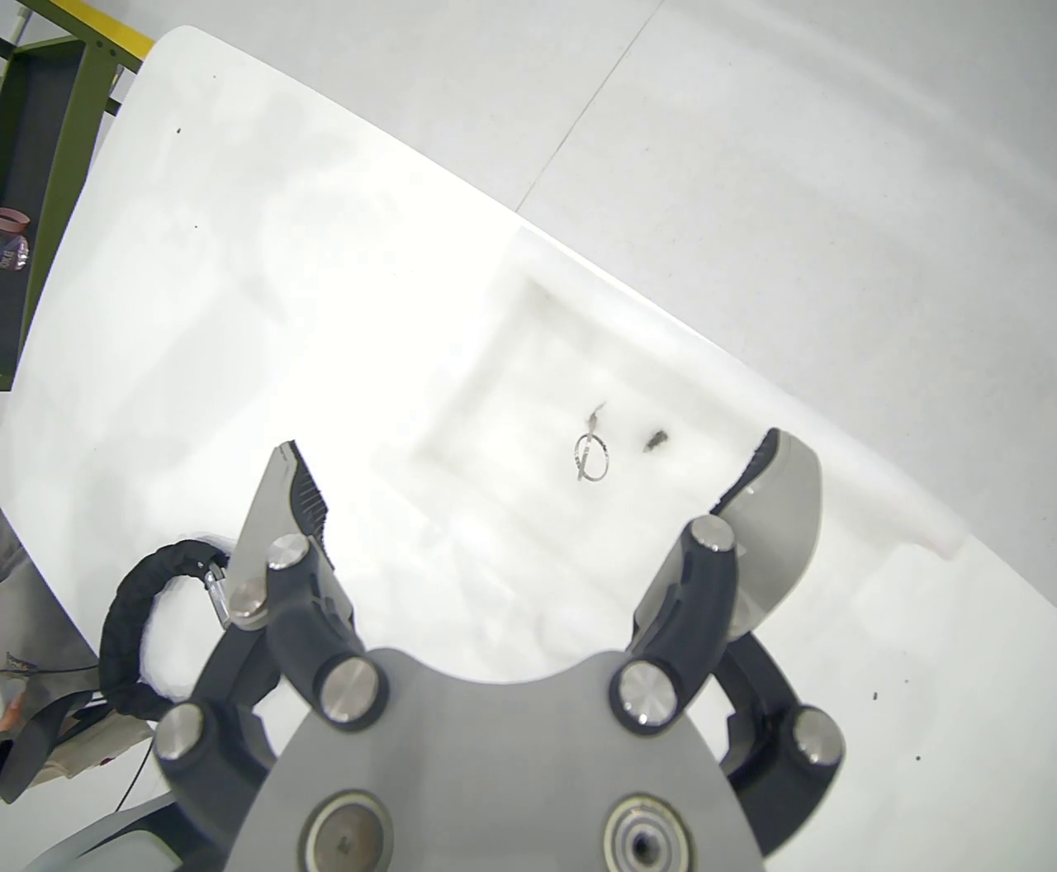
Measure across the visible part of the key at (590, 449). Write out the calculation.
Actual span ~ 3.8 cm
Endpoints: (588, 417), (593, 482)
Apparent span = sqrt((593 - 588)**2 + (482 - 417)**2) = 65 px
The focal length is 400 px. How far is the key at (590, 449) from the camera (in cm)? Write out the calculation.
Depth = focal length * actual span / apparent span = 400 * 3.8 / 65 = 23.4 cm
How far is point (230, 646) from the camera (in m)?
0.07
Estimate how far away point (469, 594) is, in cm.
26.9
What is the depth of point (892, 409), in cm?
71.6
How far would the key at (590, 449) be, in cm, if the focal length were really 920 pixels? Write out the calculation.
Depth = focal length * actual span / apparent span = 920 * 3.8 / 65 = 53.8 cm
